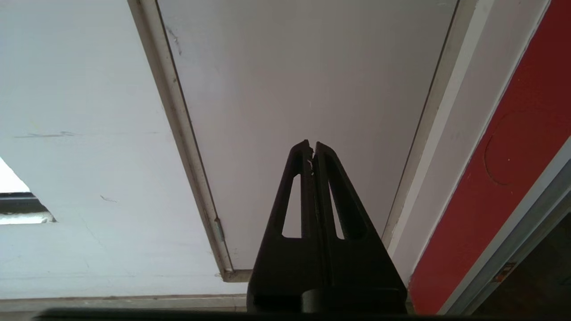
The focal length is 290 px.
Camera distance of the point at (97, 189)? The point at (97, 189) sits about 70.1 centimetres away.
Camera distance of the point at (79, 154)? The point at (79, 154) sits about 62.9 centimetres away.
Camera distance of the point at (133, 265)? The point at (133, 265) sits about 92.9 centimetres away.
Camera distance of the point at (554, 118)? The point at (554, 118) sits about 44.0 centimetres away.
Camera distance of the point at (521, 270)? The point at (521, 270) sits about 62.0 centimetres away.
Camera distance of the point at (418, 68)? The point at (418, 68) sits about 54.8 centimetres away.
